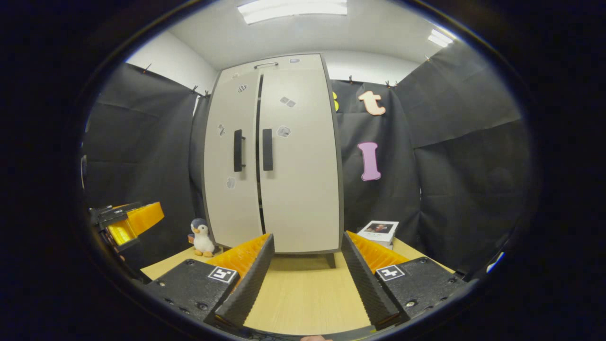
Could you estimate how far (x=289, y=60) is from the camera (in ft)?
1.64

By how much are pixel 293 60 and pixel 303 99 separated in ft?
0.95

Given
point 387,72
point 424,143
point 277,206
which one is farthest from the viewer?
point 387,72

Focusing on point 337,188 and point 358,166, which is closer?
point 337,188

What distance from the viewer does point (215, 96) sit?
50.8 cm

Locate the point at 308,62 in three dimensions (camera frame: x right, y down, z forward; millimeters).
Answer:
(26, -559, 491)

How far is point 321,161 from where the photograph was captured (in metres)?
0.47

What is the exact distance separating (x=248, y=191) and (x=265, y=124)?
255mm

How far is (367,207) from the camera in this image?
998 millimetres

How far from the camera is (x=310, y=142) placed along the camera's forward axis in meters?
0.47

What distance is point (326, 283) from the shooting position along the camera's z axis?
1.195 feet

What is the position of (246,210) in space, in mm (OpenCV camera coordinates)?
(-189, 141, 472)

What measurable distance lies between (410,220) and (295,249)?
1.04m

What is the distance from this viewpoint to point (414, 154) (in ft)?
3.06

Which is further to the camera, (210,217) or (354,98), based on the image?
(354,98)

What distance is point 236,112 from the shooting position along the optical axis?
493 mm

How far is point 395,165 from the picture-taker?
38.36 inches

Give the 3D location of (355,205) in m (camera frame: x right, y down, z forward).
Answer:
(0.367, 0.252, 0.999)

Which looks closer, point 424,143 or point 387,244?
point 387,244

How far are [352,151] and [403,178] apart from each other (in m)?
0.47

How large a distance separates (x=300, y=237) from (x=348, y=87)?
130.0cm

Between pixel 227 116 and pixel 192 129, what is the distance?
2.689ft

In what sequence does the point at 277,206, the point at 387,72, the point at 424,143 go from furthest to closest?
the point at 387,72
the point at 424,143
the point at 277,206
